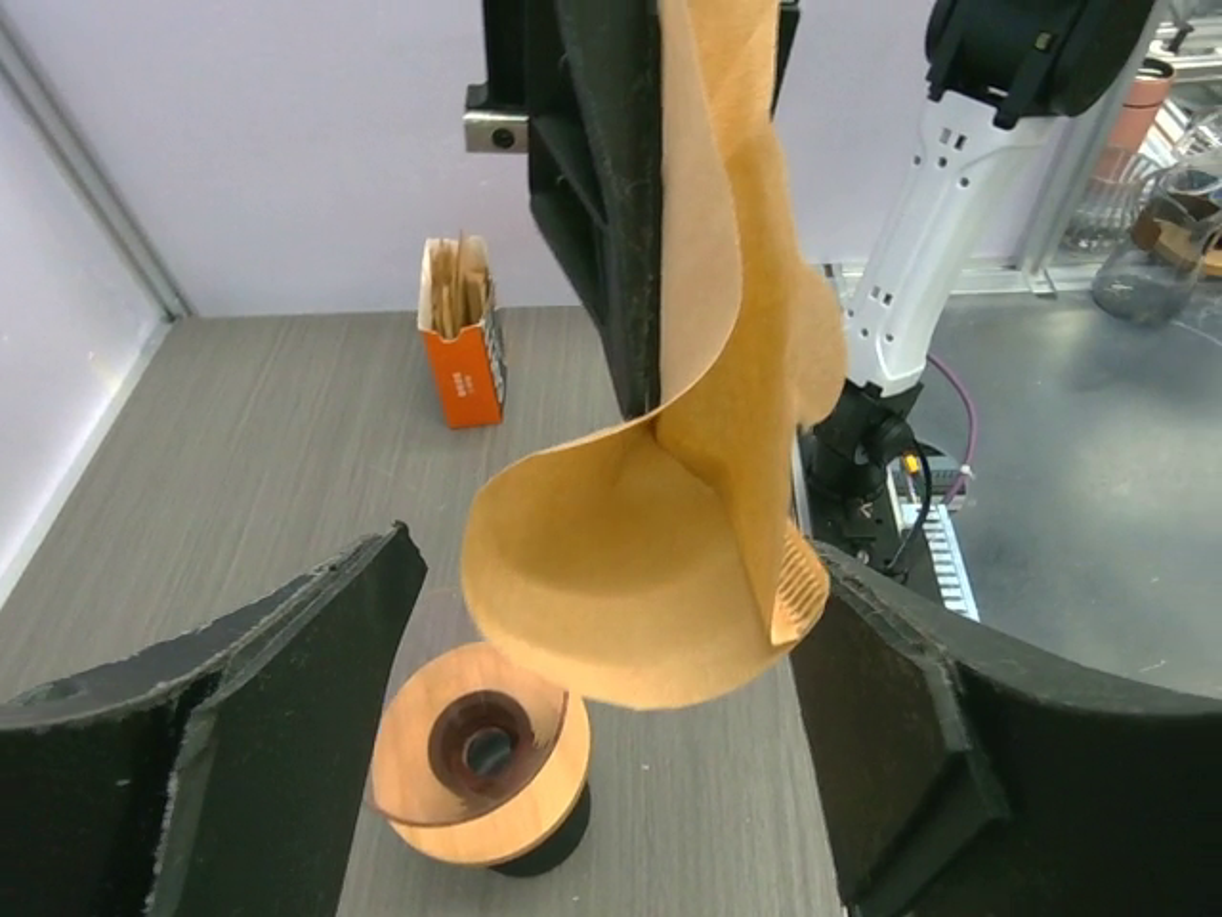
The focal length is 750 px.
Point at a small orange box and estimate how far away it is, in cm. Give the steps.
Location: (455, 319)
Edges: (445, 239), (475, 424)
Apparent size = √((475 - 445)² + (424 - 239)²) = 187 px
Real size ≈ 18.1 cm
Distance from the camera = focal length × real size / apparent size = 750 × 18.1 / 187 = 72.6 cm
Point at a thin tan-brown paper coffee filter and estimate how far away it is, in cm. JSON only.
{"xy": [625, 553], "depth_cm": 12.0}
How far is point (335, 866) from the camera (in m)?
0.110
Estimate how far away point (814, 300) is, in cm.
9.5
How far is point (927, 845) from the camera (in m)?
0.084
